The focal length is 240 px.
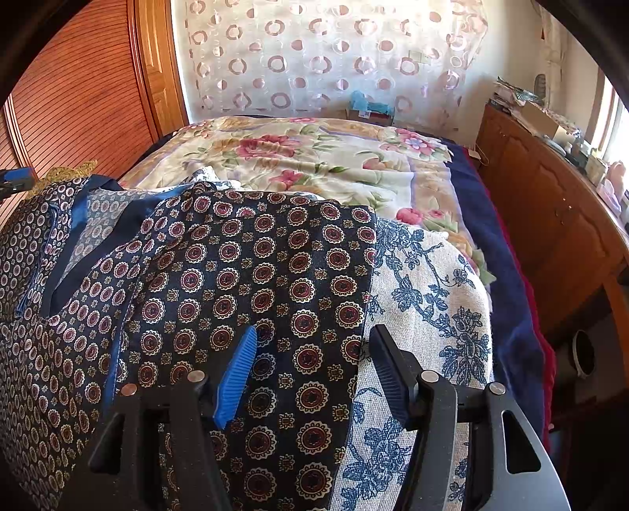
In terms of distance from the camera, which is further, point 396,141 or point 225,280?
point 396,141

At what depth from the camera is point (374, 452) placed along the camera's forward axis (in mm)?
77

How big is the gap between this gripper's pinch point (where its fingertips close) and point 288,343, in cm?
3.0

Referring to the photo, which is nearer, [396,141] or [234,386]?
[234,386]

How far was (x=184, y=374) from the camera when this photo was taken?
0.093 meters

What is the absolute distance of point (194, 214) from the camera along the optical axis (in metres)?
0.149

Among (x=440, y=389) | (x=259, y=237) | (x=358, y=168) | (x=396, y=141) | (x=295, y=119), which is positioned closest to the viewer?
(x=440, y=389)

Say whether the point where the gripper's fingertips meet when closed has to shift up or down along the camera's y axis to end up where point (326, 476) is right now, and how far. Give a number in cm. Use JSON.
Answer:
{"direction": "down", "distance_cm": 4.1}

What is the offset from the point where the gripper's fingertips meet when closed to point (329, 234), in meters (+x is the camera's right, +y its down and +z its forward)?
(0.007, -0.056, 0.006)

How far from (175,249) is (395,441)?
0.154 metres

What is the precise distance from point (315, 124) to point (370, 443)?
1095mm

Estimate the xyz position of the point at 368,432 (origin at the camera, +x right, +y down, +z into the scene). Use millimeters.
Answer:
(22, 67, 83)

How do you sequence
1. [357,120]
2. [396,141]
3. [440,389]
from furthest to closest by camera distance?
1. [357,120]
2. [396,141]
3. [440,389]

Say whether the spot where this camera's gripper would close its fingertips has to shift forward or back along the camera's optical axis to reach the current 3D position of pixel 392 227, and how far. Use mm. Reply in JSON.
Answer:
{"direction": "forward", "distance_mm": 27}

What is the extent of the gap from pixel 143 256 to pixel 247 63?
1.808 metres

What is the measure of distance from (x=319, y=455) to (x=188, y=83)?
2194mm

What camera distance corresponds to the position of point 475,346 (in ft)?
0.329

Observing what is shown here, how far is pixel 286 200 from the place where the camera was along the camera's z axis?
154 mm

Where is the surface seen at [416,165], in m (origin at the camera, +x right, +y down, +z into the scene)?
(0.335, -0.341, 0.706)

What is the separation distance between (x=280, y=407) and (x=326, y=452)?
0.026 metres

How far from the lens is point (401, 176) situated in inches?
25.36

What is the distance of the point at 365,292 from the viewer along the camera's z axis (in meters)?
0.115

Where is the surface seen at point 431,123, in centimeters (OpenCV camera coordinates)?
(80.6, -100.3, 133.3)

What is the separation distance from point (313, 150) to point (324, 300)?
0.758m

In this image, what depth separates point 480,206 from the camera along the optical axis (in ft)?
1.860

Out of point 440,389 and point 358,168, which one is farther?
point 358,168

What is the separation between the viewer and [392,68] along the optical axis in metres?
1.115
